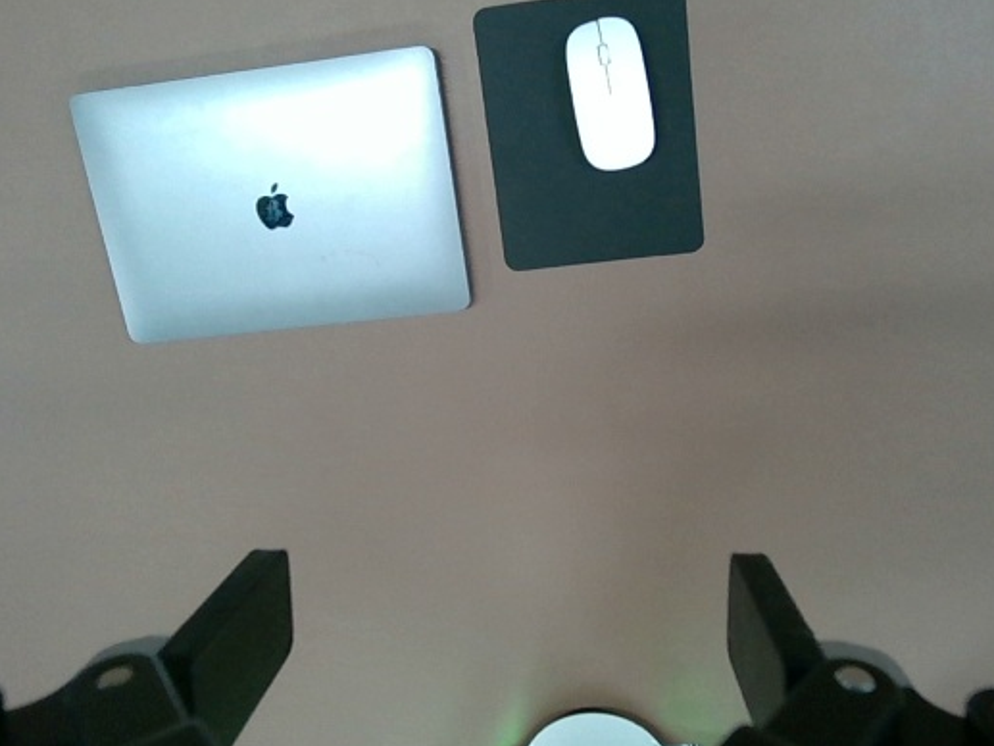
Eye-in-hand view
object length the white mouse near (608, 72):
4.4 inches.
